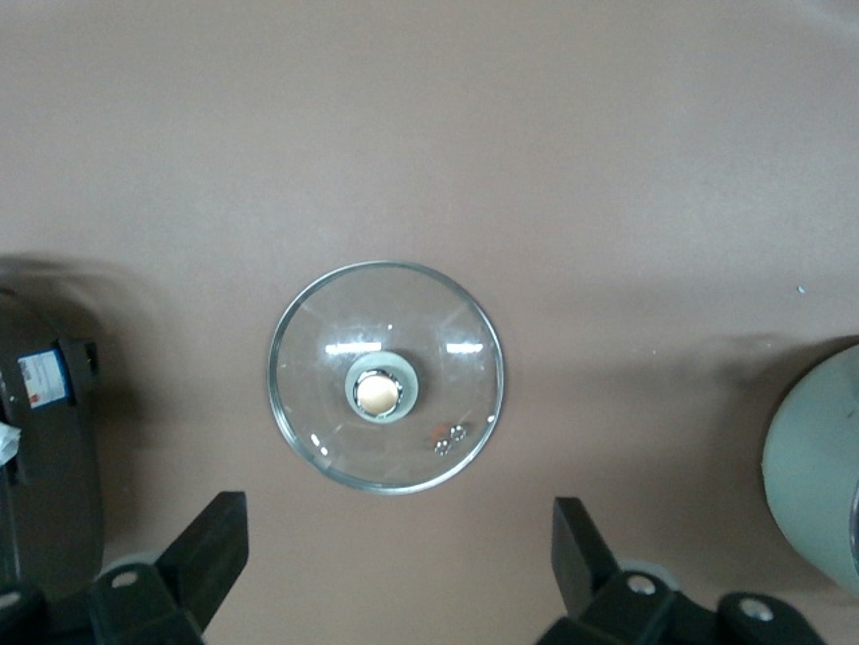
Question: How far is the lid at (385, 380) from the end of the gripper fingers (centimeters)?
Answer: 31.1 centimeters

